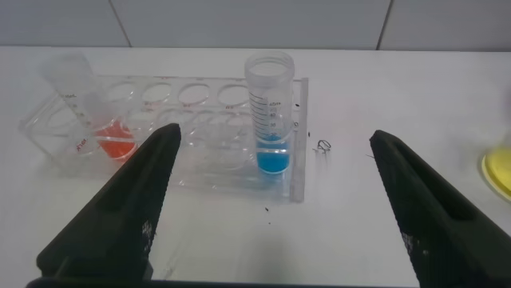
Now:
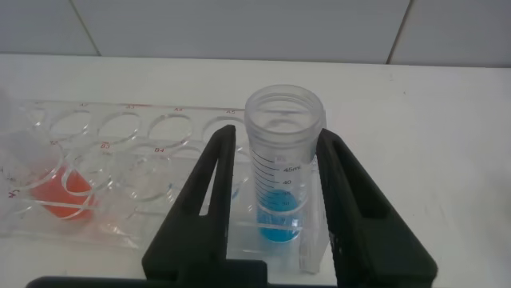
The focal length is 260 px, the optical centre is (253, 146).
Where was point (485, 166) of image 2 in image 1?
[448, 129]
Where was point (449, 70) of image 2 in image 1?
[431, 53]
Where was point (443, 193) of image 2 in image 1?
hidden
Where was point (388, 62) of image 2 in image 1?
[377, 47]
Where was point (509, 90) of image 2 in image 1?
[481, 69]
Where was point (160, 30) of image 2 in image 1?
[180, 23]
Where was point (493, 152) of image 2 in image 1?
[456, 118]
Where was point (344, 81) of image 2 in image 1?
[337, 63]
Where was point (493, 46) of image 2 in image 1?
[468, 31]
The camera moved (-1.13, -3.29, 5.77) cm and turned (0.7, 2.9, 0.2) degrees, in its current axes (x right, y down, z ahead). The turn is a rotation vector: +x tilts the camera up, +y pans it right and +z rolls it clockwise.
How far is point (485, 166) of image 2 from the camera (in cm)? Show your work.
Match in image 1: (448, 129)
Lens distortion: small
Without the rotation = (448, 129) rotated by (-0.7, -2.9, -0.2) degrees = (428, 132)
Parallax in x = 428 - 485 = -57 px
Pixels from centre = 428 - 253 = 175 px
Depth = (focal length · move right - pixels from centre · move ahead) / parallax = (260 · (-1.13) - 175 · 5.77) / (-57) = (-293.8 - 1009.75) / (-57) = -1303.55 / (-57) = 22.9 cm
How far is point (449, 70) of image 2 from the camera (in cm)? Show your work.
Match in image 1: (431, 53)
Lens distortion: small
Without the rotation = (431, 53) rotated by (-0.7, -2.9, -0.2) degrees = (411, 59)
Parallax in x = 411 - 449 = -38 px
Pixels from centre = 411 - 253 = 158 px
Depth = (focal length · move right - pixels from centre · move ahead) / parallax = (260 · (-1.13) - 158 · 5.77) / (-38) = (-293.8 - 911.66) / (-38) = -1205.46 / (-38) = 31.7 cm
